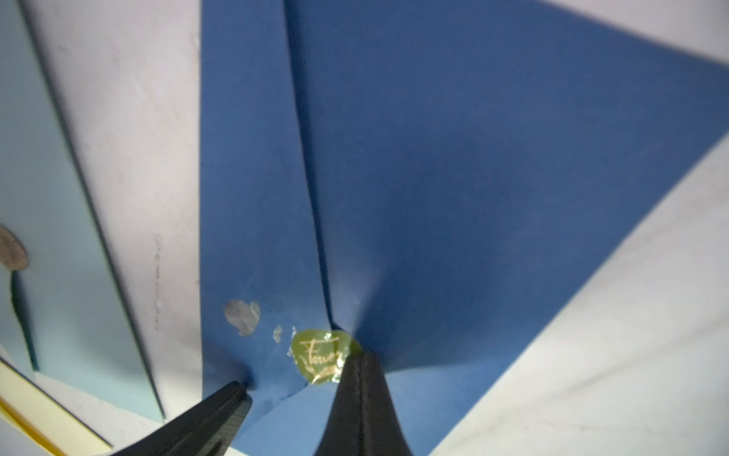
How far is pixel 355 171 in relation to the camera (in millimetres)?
70

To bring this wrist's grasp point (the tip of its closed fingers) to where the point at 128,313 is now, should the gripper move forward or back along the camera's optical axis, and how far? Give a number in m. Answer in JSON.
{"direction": "forward", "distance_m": 0.027}

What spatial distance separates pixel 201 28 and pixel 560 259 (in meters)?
0.107

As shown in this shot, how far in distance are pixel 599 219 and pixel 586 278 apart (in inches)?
0.64

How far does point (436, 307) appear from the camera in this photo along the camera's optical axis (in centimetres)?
8.2

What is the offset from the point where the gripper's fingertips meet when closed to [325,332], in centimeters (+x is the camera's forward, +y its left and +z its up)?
(0.1, 1.4, 1.2)

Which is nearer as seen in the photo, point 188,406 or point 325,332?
point 325,332

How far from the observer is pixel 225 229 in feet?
0.288

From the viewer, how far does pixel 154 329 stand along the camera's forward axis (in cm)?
12.3

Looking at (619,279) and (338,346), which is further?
(338,346)

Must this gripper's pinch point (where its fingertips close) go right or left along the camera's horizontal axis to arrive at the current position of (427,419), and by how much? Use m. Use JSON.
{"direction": "right", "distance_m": 0.027}

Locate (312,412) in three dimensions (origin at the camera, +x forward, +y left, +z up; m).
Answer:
(0.121, 0.023, -0.084)

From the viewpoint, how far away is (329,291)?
89mm

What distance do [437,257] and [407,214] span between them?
0.015m

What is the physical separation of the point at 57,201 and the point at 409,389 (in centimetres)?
15.4

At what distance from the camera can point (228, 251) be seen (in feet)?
0.301

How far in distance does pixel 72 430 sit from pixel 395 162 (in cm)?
32.4

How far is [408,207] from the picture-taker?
2.79 inches

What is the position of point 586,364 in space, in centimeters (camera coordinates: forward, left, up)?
(7.9, -7.0, -4.1)

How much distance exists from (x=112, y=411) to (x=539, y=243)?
26.7 centimetres

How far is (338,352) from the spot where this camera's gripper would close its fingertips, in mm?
10

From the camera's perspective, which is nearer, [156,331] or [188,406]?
[156,331]

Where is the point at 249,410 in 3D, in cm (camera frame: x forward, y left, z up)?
(12.3, 5.3, -8.4)

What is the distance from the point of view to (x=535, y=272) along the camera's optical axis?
70 mm

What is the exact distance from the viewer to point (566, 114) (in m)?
0.055

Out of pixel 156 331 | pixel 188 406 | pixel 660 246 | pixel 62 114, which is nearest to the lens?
pixel 660 246

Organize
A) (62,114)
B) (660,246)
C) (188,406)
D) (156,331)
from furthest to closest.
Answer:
(188,406), (156,331), (62,114), (660,246)
